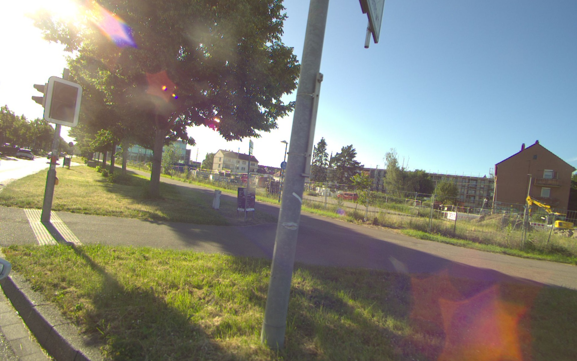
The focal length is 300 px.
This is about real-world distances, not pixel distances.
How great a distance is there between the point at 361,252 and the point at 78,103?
7963 mm

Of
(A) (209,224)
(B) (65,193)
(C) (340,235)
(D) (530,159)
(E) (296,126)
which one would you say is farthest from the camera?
(D) (530,159)

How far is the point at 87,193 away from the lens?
12.8 meters

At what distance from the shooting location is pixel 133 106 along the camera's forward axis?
1242 cm

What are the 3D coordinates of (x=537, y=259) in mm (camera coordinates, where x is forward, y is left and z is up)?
(10886, -9095, -2489)

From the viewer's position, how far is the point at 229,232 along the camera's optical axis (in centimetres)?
873

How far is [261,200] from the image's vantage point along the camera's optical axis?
23.0 m

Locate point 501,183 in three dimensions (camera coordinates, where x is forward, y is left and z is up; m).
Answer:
(49.95, -35.69, 0.92)

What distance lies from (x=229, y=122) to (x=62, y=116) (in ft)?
18.5

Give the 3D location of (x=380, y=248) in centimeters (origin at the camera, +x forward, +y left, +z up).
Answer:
(924, -283, -180)

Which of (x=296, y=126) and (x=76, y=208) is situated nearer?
(x=296, y=126)

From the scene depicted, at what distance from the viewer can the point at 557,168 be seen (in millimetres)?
46133

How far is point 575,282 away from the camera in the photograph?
8003 millimetres

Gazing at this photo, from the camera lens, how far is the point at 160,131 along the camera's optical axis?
13.2 metres

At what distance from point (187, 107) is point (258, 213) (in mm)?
5462

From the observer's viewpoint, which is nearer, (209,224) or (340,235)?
(209,224)

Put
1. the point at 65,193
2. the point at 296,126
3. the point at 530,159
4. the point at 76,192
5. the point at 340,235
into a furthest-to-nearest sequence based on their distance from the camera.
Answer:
1. the point at 530,159
2. the point at 76,192
3. the point at 65,193
4. the point at 340,235
5. the point at 296,126

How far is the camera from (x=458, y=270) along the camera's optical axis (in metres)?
7.62

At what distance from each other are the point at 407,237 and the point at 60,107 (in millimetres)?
12303

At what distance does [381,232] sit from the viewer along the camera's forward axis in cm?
1295

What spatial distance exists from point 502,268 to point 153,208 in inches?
460

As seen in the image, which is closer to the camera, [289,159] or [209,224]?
[289,159]

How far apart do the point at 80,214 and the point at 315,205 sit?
14.1 m
